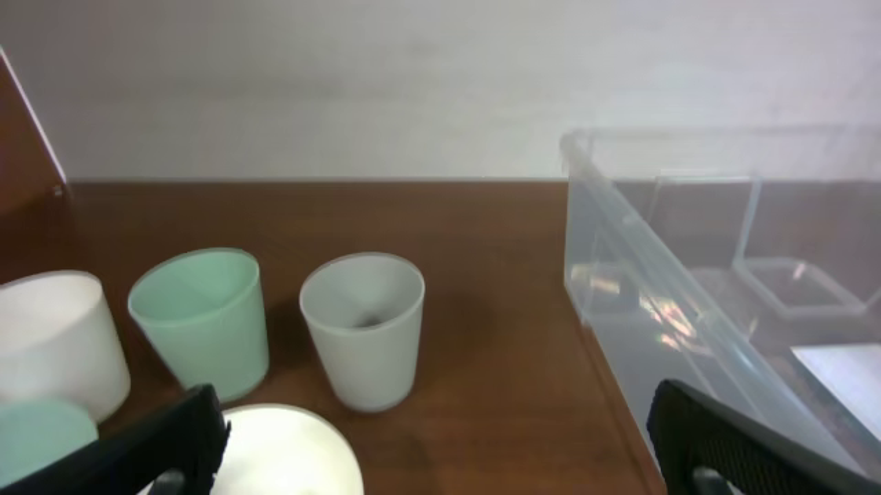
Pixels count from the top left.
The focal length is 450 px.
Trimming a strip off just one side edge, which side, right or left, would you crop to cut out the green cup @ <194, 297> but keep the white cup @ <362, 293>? left
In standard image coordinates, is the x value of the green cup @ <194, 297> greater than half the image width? no
